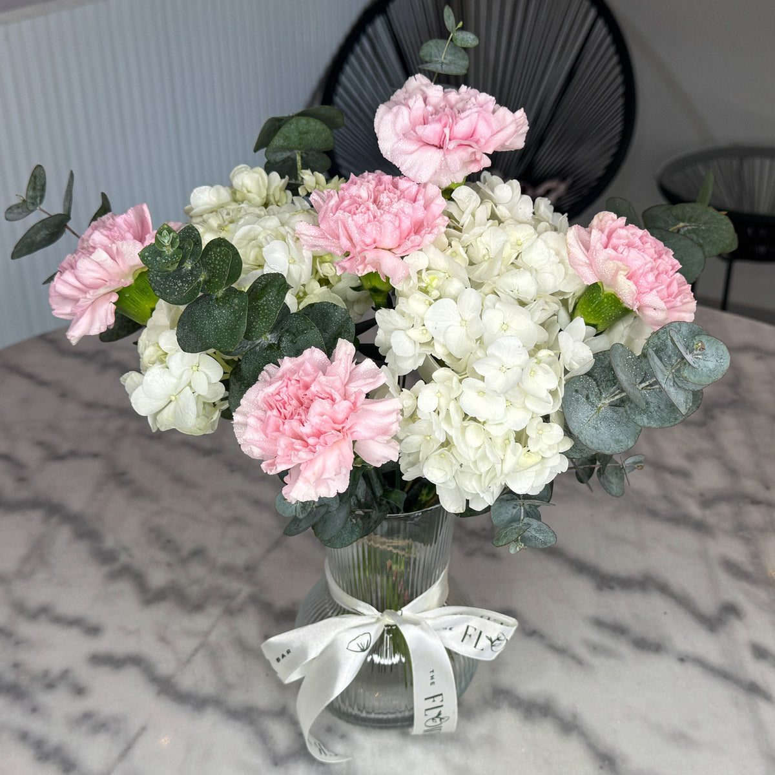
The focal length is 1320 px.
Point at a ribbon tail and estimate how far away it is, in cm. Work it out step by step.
Location: (333, 681)
Edges: (307, 748), (364, 621)
Apparent size = √((364 - 307)² + (748 - 621)²) = 139 px
True size ≈ 8.2 cm
Distance = focal length × true size / apparent size = 1320 × 8.2 / 139 = 77.9 cm
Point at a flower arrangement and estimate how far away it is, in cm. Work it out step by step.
Location: (439, 301)
Edges: (16, 252), (727, 356)
Apparent size = √((727 - 16)² + (356 - 252)²) = 719 px
True size ≈ 34.4 cm
Distance = focal length × true size / apparent size = 1320 × 34.4 / 719 = 63.2 cm
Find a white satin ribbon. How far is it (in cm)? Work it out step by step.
Location: (354, 644)
Edges: (278, 671), (512, 632)
Apparent size = √((512 - 278)² + (671 - 632)²) = 237 px
True size ≈ 14.1 cm
Distance = focal length × true size / apparent size = 1320 × 14.1 / 237 = 78.5 cm
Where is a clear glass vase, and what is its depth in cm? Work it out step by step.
Location: (387, 588)
Edges: (372, 726), (403, 514)
Apparent size = √((403 - 372)² + (726 - 514)²) = 214 px
True size ≈ 12.7 cm
Distance = focal length × true size / apparent size = 1320 × 12.7 / 214 = 78.3 cm
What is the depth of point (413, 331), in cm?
61.5
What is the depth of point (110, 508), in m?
0.953
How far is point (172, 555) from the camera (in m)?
0.914
